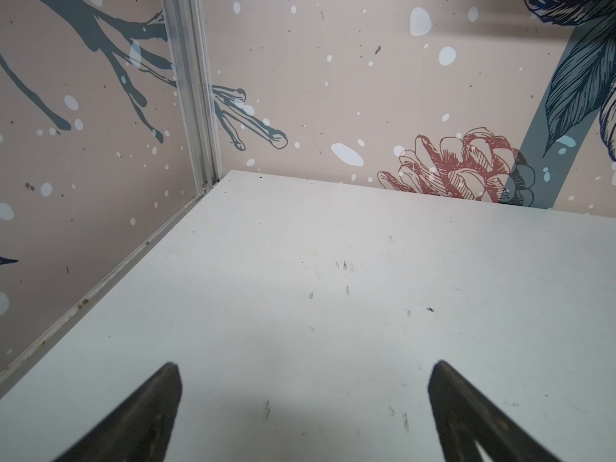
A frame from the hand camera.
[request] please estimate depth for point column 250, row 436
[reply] 17.2 centimeters
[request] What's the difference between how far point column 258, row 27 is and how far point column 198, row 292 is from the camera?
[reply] 13.5 centimeters
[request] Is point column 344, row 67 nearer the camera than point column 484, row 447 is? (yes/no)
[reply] no
